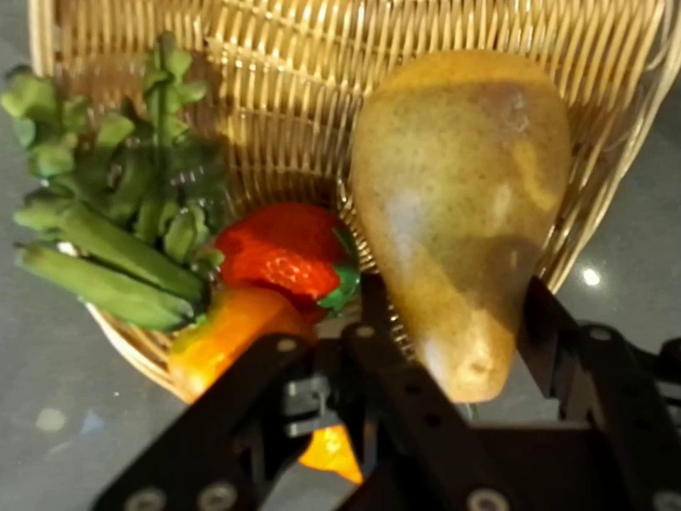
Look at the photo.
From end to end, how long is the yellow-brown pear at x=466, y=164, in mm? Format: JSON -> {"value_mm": 80}
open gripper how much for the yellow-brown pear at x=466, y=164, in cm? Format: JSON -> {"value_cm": 5.5}
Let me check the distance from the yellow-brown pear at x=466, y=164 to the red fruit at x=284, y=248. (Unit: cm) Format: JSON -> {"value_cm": 6.3}
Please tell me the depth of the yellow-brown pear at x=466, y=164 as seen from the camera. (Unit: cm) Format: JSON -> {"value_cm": 13.0}
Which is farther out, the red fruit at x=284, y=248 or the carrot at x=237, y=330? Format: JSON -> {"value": "red fruit"}
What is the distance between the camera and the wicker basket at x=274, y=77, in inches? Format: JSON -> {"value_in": 6.9}
